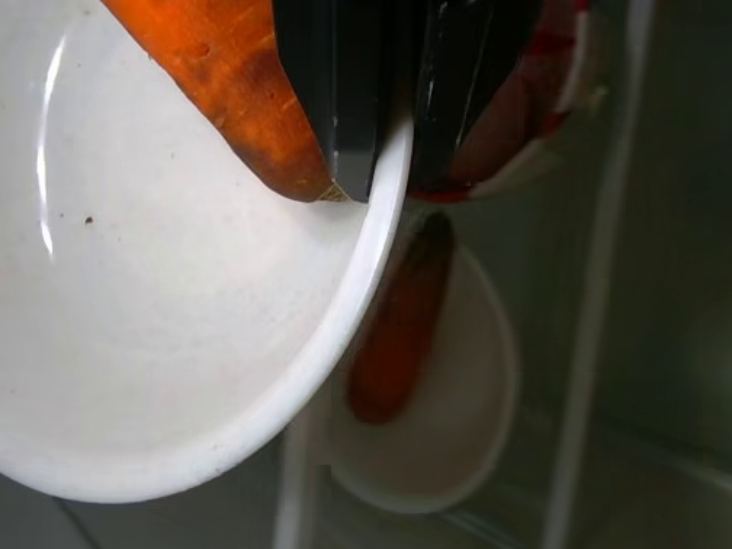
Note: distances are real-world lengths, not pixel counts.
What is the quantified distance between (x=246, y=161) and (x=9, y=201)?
9.8 cm

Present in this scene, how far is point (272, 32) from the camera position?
0.329 ft

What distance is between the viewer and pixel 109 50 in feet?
0.515

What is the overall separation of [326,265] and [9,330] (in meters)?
0.092

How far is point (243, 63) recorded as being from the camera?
0.325 ft

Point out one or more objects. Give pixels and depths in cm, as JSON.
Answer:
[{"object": "carrot", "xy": [193, 29], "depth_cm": 10.0}, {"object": "white bowl", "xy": [128, 270], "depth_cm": 15.3}]

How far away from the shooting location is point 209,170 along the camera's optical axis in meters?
0.145

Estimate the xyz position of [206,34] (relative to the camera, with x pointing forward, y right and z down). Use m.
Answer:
(0.099, -0.028, -0.043)

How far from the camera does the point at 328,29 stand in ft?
0.219

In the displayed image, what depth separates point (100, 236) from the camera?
15.8cm

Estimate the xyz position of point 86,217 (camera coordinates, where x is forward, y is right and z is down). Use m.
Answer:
(0.160, -0.081, -0.017)

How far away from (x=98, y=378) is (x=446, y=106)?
11.1 centimetres

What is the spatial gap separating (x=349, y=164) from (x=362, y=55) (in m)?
0.019

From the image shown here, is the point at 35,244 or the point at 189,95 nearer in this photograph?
the point at 189,95

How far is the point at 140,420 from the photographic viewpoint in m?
0.127

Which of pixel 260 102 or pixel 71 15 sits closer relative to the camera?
pixel 260 102

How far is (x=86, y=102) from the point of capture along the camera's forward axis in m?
0.160

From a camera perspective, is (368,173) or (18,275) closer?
(368,173)
